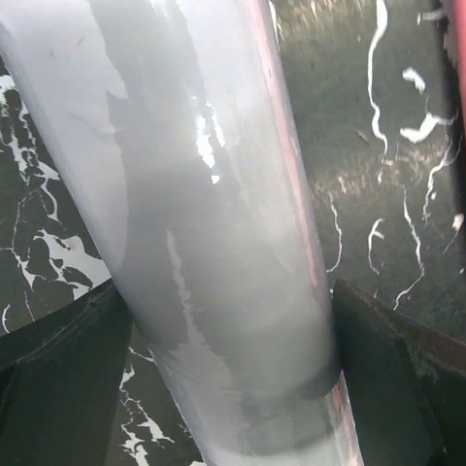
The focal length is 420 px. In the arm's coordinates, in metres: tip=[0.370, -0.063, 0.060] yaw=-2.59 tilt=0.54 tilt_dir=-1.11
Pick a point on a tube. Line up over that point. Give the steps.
Tube: pixel (146, 75)
Spot straight below the gripper: (233, 287)
Offset right in the picture: about -0.019 m
Offset up in the picture: about 0.069 m
Picture right, in the arm's axes = (cos(yaw), sin(yaw)) = (cos(-2.59), sin(-2.59)) = (-0.852, -0.524)
Picture up, in the arm's axes = (-sin(yaw), cos(yaw)) = (0.524, -0.852)
Move = offset right * picture right + offset up * picture up = -0.019 * (-0.852, -0.524) + 0.069 * (0.524, -0.852) = (0.052, -0.049) m
New position = tip + move = (0.370, -0.063) + (0.052, -0.049) = (0.422, -0.112) m
Distance to move = sqrt(0.052^2 + (-0.049)^2) = 0.071 m
Lined up to begin with (within 0.02 m)? 0.071 >= 0.02, so no
